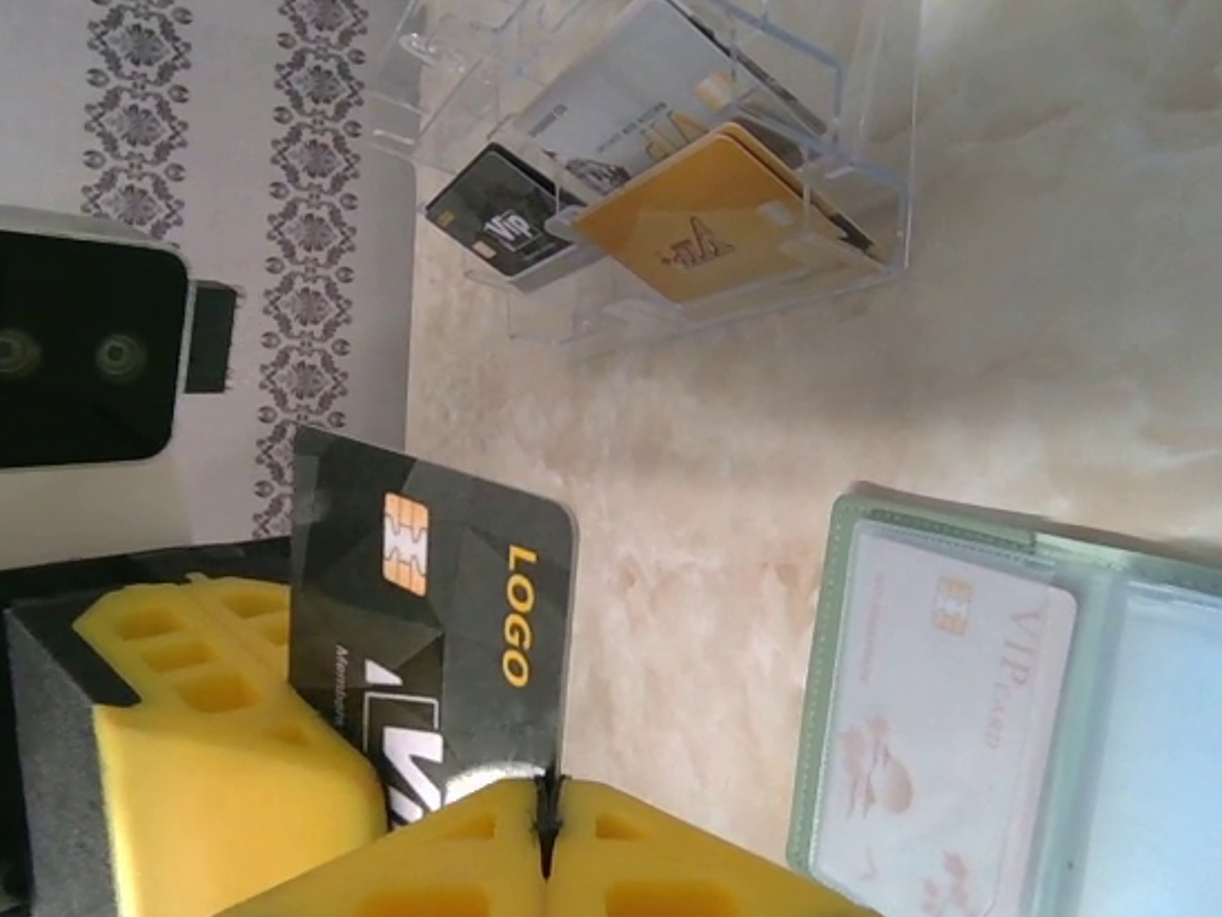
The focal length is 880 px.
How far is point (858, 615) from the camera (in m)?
0.217
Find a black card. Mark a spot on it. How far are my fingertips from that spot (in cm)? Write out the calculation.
Where the fingertips would meet: pixel (551, 830), depth ≈ 9.3 cm
Black card: pixel (497, 205), depth ≈ 31.8 cm
Forward = object depth - fingertip depth = 31.8 - 9.3 = 22.5 cm
Right of the fingertips ≈ -1.8 cm
Down from the fingertips ≈ -14.2 cm
Distance = sqrt(forward^2 + right^2 + down^2) = sqrt(22.5^2 + (-1.8)^2 + (-14.2)^2) = 26.7 cm
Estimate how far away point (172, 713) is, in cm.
11.6
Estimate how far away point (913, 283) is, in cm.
21.3
